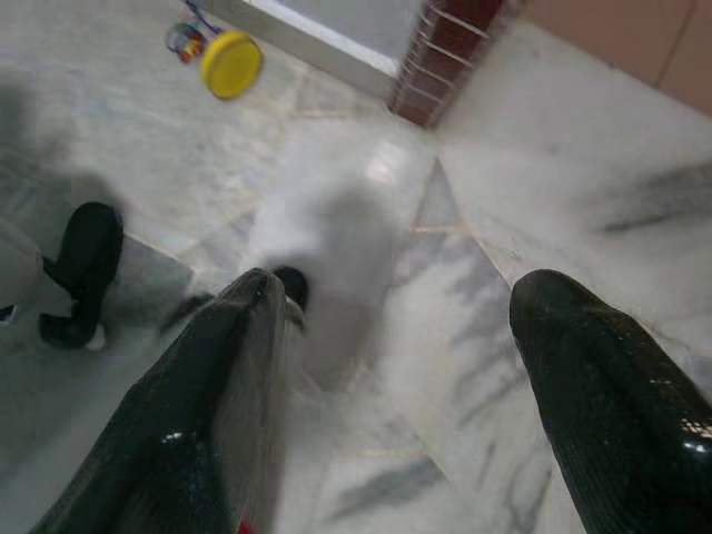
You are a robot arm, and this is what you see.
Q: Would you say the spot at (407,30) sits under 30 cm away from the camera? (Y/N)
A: N
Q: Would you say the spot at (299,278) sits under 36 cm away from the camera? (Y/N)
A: N
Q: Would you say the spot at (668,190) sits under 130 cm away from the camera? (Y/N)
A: Y
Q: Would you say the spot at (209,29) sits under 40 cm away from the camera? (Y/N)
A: N
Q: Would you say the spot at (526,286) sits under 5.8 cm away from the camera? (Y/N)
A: N
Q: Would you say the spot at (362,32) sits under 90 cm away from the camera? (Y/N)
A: Y
